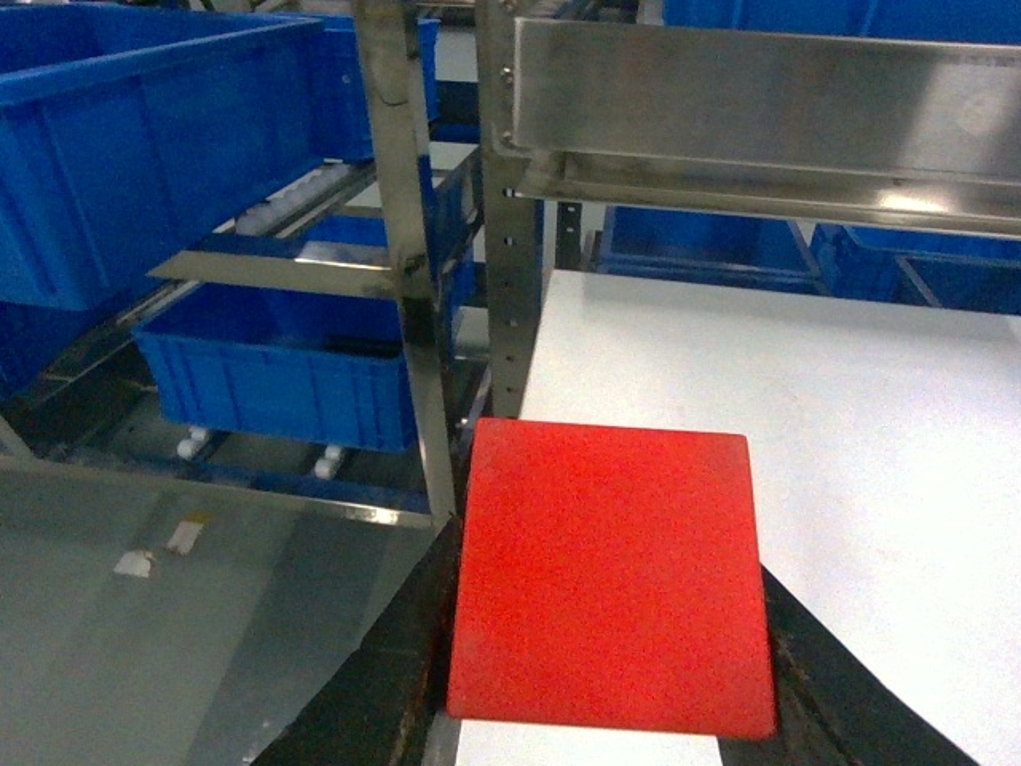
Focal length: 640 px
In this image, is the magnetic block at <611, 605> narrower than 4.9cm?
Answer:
Yes.
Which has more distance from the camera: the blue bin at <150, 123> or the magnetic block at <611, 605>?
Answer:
The blue bin.
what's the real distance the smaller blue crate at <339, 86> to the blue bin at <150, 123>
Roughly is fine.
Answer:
35cm.
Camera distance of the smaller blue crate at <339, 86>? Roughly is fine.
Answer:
82cm.
